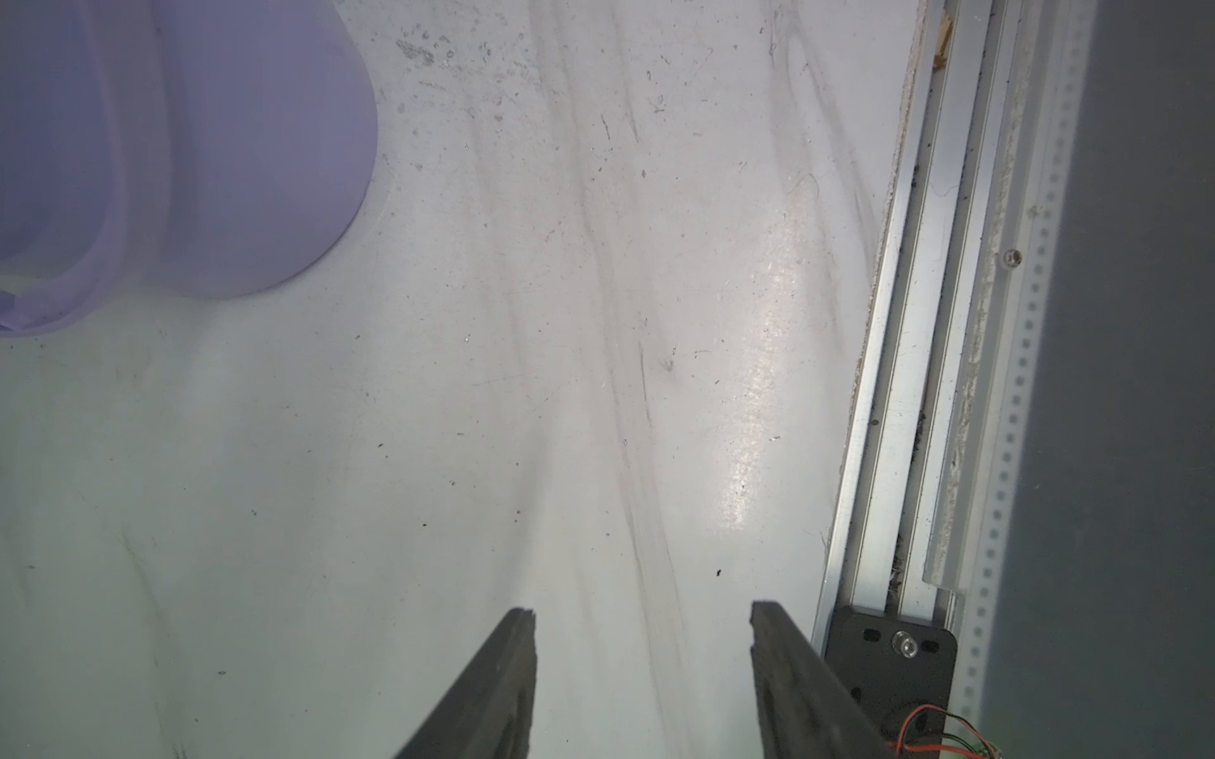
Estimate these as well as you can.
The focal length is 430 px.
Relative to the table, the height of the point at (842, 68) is 0.00 metres.
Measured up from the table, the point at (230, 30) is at 0.10 metres.
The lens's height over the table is 0.23 metres.
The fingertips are 0.13 metres off the table.
